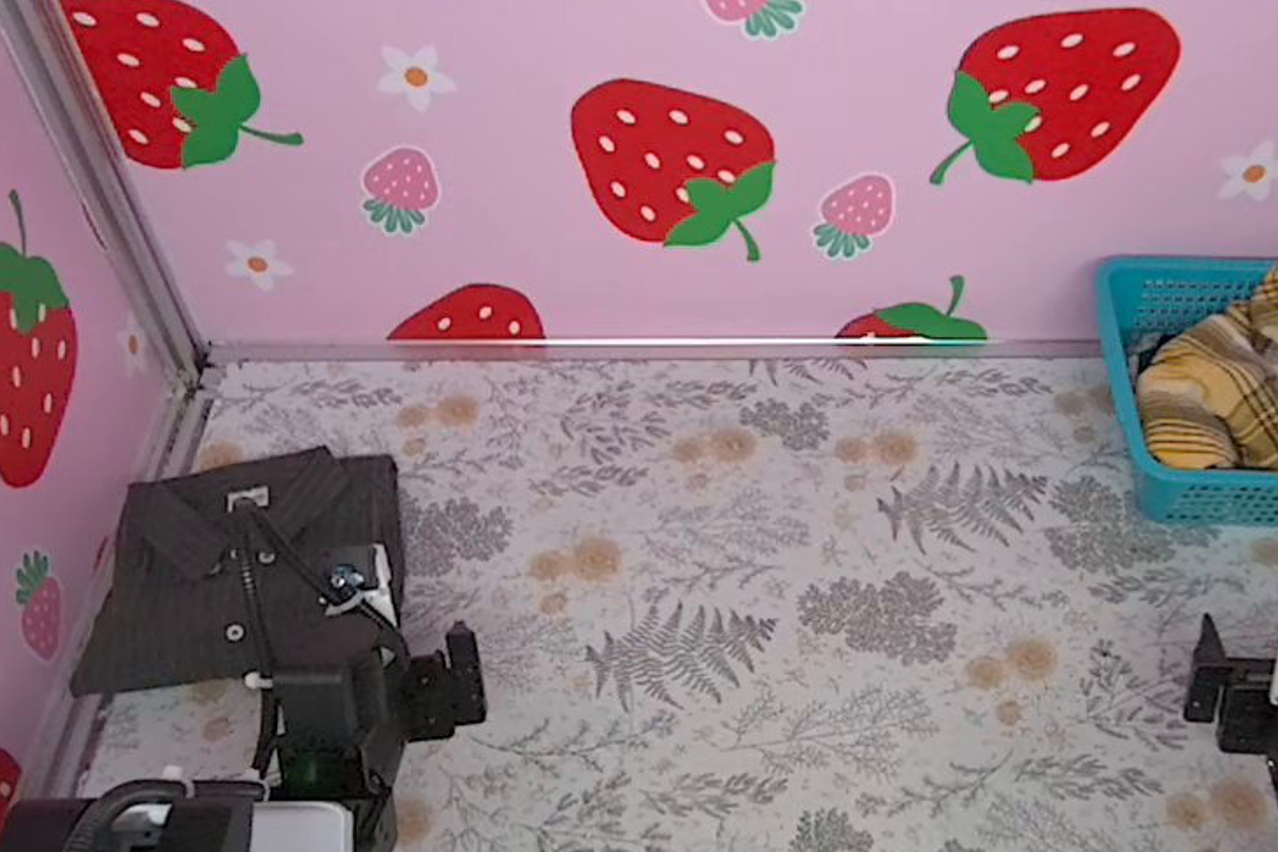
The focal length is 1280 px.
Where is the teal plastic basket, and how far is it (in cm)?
(1185, 498), 105.5 cm
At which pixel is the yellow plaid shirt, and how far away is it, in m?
(1263, 385), 1.056 m
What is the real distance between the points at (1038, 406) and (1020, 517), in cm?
13.5
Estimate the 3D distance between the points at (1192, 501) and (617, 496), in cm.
48.7
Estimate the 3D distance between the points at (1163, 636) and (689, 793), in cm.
40.4
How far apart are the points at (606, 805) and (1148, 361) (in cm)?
58.4
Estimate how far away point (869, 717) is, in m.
0.987
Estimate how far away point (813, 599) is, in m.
1.056
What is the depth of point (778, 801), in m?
0.947
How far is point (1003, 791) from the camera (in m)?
0.951
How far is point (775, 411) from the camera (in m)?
1.192
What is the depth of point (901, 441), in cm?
116.5
